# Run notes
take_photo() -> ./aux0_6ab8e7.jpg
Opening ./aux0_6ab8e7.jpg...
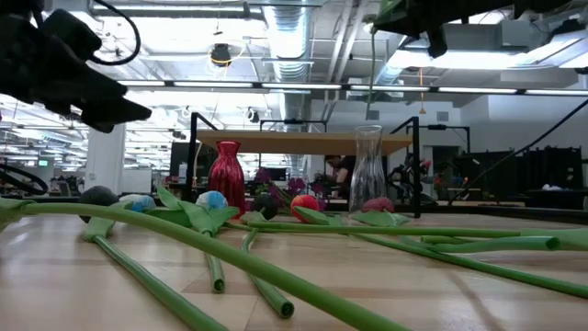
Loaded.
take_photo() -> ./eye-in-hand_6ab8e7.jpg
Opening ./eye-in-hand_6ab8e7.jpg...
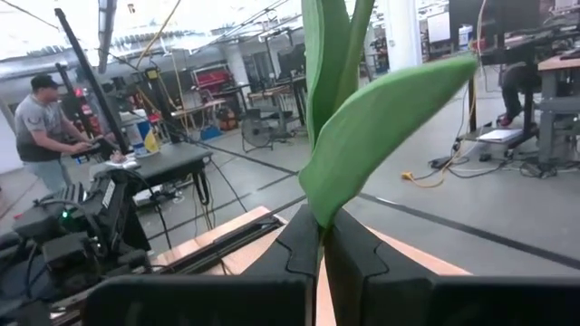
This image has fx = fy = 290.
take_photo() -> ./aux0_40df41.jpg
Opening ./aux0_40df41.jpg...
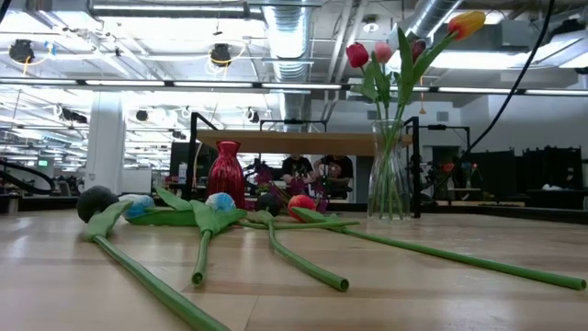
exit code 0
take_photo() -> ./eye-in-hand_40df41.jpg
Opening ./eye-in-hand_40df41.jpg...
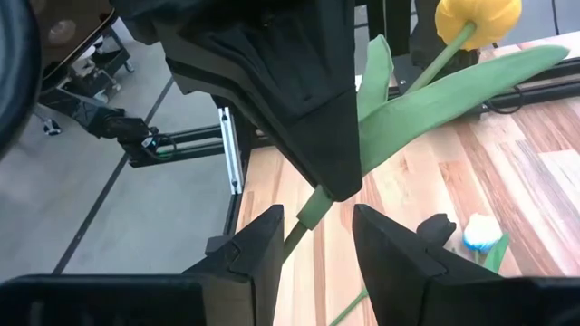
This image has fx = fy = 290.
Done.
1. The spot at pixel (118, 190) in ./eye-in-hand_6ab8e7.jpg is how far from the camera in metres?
0.70
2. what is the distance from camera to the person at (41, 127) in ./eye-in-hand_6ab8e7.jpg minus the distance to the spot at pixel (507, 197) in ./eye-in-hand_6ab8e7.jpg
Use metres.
0.80
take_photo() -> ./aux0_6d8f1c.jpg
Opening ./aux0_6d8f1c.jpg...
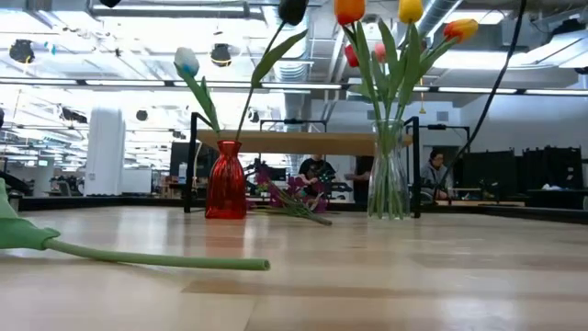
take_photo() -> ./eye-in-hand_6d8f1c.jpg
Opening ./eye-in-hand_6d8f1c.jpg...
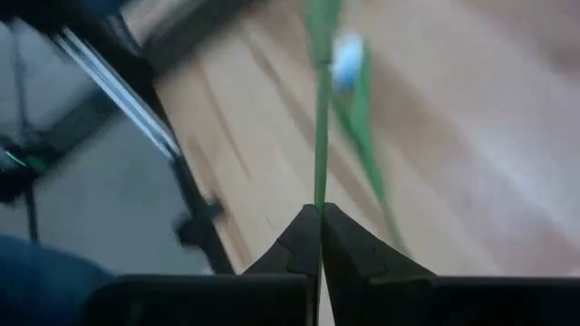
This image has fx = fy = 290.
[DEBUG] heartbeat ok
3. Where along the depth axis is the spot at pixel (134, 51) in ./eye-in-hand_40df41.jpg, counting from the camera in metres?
3.85
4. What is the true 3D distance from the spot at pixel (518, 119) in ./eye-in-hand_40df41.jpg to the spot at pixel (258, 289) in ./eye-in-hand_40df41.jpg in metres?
0.55
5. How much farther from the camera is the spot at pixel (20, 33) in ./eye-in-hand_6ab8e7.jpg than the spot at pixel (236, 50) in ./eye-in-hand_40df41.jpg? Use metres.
3.59
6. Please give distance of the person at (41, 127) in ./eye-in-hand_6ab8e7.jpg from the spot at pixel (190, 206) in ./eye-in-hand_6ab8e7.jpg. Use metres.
1.66
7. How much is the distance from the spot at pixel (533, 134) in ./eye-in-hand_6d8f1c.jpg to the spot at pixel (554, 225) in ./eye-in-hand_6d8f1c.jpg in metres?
0.07
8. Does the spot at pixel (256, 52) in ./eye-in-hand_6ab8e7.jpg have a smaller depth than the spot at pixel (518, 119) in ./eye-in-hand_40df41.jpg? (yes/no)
no
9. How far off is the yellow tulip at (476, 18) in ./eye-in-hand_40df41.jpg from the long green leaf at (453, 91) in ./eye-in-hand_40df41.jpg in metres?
0.05
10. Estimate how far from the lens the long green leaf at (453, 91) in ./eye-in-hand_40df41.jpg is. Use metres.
0.11
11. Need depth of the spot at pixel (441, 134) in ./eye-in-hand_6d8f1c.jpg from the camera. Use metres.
0.25
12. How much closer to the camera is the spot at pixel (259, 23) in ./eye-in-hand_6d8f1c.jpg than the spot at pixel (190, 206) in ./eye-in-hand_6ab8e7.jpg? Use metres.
2.87
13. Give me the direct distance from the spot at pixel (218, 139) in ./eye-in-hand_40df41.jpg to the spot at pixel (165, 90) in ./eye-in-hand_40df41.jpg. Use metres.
2.58
